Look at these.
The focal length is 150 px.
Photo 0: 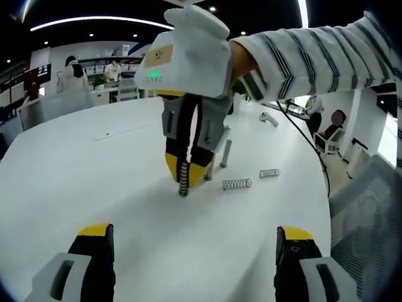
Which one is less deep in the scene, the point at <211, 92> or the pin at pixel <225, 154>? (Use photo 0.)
point at <211, 92>
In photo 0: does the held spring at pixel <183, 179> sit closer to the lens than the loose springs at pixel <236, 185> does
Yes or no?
Yes.
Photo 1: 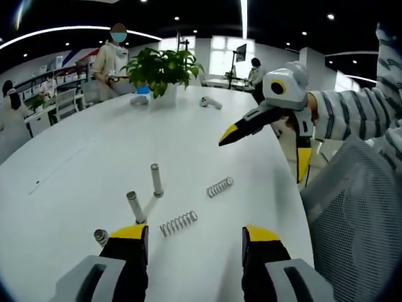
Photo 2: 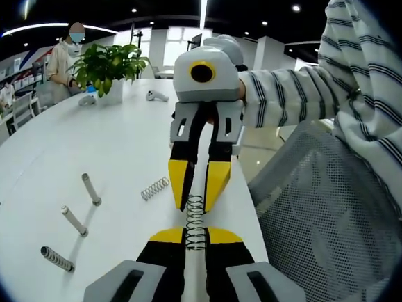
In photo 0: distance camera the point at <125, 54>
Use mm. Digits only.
4513
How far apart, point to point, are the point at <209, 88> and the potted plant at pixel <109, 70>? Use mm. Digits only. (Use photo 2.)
584
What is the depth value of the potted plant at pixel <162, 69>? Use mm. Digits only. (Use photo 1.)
579
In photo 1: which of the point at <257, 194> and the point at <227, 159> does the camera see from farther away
point at <227, 159>
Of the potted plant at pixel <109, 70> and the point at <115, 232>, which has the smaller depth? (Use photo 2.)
point at <115, 232>
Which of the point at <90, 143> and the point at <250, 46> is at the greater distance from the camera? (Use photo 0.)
point at <90, 143>
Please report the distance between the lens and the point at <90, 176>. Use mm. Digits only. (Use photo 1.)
244
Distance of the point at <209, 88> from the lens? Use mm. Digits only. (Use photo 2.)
159
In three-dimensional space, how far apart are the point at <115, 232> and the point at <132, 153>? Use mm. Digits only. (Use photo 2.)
190
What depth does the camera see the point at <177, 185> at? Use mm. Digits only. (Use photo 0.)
234
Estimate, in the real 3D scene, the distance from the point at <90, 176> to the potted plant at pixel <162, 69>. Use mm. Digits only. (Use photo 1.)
543
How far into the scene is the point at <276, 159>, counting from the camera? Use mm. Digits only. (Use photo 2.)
241
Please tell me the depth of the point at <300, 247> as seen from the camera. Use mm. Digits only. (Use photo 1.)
142
